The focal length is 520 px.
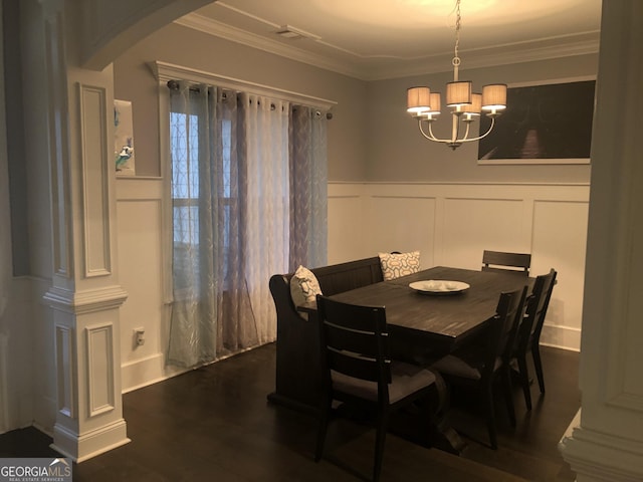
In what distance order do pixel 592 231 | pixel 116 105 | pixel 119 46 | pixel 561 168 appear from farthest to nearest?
pixel 561 168 > pixel 116 105 > pixel 119 46 > pixel 592 231

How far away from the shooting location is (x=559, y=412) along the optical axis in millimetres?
3414

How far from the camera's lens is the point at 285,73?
4.82 metres

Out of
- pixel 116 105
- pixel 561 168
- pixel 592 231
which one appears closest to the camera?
pixel 592 231

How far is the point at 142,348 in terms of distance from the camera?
3852mm

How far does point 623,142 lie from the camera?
1.08 m

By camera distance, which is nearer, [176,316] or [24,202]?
[24,202]

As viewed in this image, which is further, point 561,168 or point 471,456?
point 561,168

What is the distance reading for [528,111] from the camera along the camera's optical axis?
4891 mm

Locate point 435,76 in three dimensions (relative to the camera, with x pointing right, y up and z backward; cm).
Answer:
(119, 171, -545)

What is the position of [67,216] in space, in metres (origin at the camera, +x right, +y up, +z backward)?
(-1.30, 0.13, -2.70)

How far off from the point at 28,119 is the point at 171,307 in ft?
5.51

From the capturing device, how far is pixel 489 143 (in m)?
5.14

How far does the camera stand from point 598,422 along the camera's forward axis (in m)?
1.16

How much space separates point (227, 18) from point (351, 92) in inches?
80.1

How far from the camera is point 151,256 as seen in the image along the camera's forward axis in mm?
3850

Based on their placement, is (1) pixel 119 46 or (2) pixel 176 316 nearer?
(1) pixel 119 46

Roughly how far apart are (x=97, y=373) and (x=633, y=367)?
2575 mm

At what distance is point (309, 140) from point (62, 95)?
269 centimetres

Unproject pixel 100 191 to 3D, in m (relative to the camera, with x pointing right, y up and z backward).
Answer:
(-1.17, 0.26, -2.77)

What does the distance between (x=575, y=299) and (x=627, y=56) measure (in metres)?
4.20

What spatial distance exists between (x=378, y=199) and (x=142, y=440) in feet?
12.4

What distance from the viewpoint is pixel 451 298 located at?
347cm
